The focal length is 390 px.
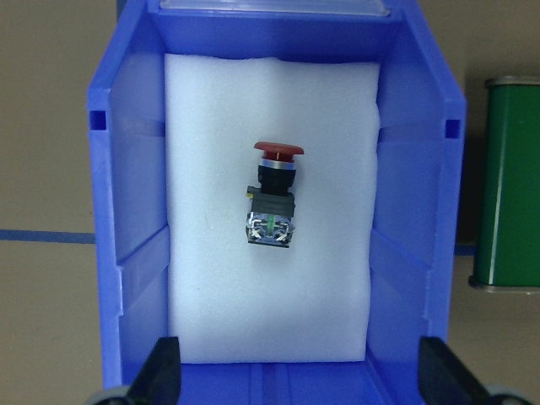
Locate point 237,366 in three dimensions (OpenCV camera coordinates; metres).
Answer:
(-0.031, 0.145, 0.349)

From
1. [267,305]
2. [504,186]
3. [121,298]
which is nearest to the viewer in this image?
[121,298]

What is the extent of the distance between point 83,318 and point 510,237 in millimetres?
373

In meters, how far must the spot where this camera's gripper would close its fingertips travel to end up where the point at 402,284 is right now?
0.134

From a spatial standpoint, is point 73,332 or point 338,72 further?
point 73,332

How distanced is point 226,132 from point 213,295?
5.60 inches

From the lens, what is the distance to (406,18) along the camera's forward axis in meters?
0.269

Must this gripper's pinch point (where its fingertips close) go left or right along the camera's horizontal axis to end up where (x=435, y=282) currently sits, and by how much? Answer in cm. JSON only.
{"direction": "right", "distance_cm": 8.3}

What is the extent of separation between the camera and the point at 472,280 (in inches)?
12.32

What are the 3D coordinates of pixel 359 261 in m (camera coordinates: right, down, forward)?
(0.076, 0.050, 0.344)

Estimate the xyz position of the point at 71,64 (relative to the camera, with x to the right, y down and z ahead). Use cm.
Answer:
(-17.2, -11.9, 33.3)

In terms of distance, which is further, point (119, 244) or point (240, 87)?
point (240, 87)

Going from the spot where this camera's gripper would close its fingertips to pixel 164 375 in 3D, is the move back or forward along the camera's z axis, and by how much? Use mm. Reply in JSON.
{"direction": "back", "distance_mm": 35}

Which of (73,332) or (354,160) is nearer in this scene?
(354,160)

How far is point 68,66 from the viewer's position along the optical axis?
1.095 feet

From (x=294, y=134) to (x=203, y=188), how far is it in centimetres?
8.9

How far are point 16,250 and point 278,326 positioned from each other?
0.248 metres

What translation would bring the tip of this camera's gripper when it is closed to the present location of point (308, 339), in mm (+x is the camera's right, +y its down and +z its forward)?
(20, 64, 192)

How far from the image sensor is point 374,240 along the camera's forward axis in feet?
1.080

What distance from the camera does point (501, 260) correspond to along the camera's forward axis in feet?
0.979

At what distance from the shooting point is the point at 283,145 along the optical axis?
0.970 ft

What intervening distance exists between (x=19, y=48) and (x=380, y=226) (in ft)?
1.110

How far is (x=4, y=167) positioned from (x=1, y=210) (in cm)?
3.9

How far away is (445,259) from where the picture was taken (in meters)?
0.226

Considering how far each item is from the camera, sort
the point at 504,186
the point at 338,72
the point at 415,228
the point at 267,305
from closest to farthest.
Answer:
the point at 415,228 → the point at 504,186 → the point at 338,72 → the point at 267,305

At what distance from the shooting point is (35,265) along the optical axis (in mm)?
357

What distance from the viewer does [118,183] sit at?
230 mm
